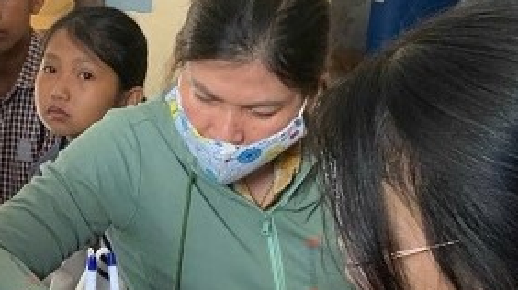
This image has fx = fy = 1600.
So how far is the surface at (478, 239) from the blue face mask seen at (228, 153)? (in centimeters) A rough figure will do. Digits only.
72
Give an estimate of the distance between the surface at (471, 100) and the surface at (76, 70). (in centimeters) A rough figure will do. Digits only.
136
Could you estimate how far the blue face mask seen at (228, 153) is from the camera? (in centimeters) A rough figure will do. Digits only.
187
Checking: how far is the surface at (76, 70) from my camera right now? (in centimeters) A rough figure will do. Digits only.
250
Estimate the camera's range to the surface at (478, 239). (in centimeters) A rough figure will do. Digits only.
116
From the viewpoint of this shot, is the surface at (471, 100) under 200 cm away? (yes/no)
yes
Judge whether the surface at (410, 166) lies more than 90 cm away from the camera. (yes/no)
yes
